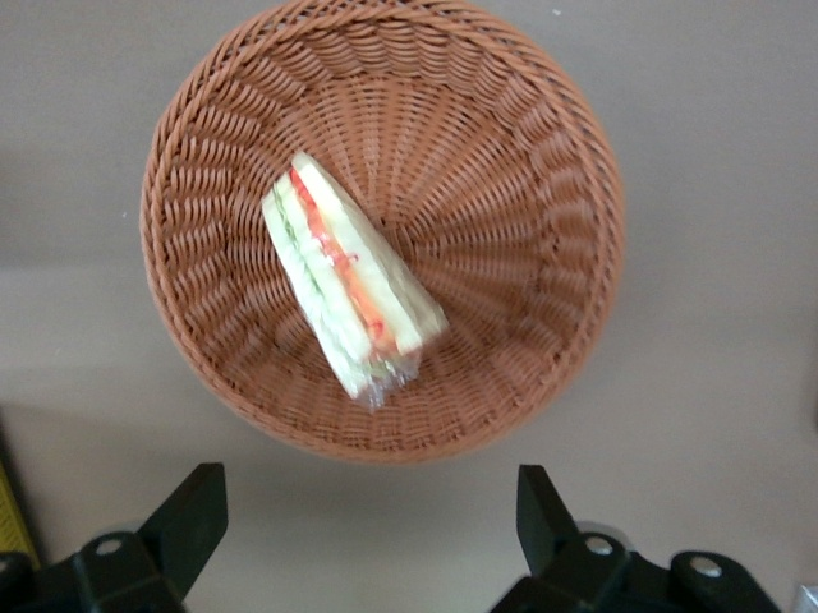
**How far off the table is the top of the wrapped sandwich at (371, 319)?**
12.5cm

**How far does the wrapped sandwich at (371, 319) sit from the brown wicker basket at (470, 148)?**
14.3cm

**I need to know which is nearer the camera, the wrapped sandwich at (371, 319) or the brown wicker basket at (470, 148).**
the wrapped sandwich

